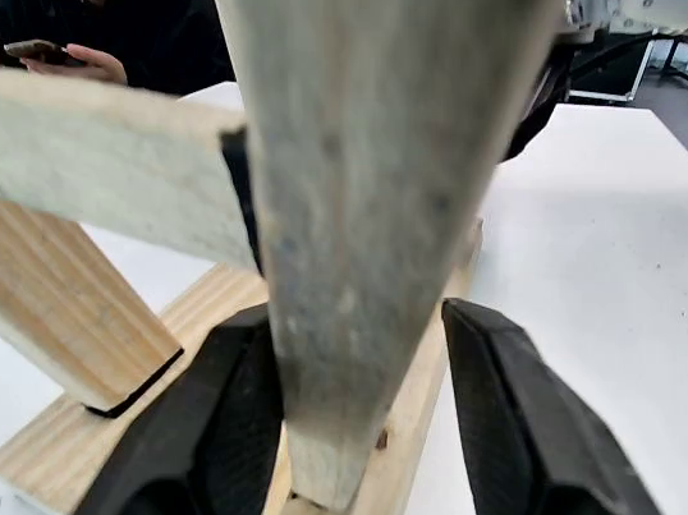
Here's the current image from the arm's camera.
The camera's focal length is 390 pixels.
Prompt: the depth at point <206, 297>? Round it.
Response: 0.22m

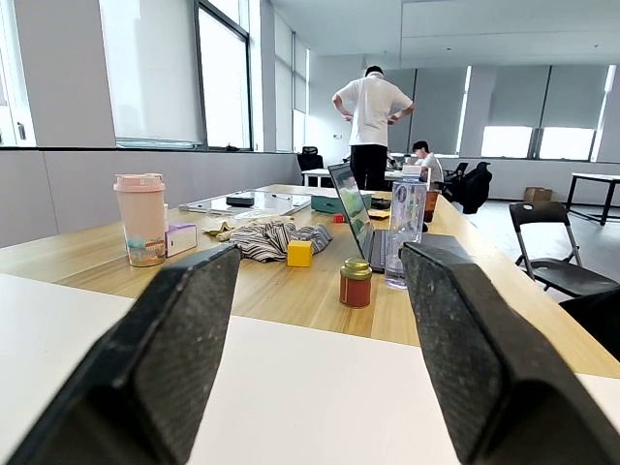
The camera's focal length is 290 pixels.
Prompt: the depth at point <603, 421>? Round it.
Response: 0.04m

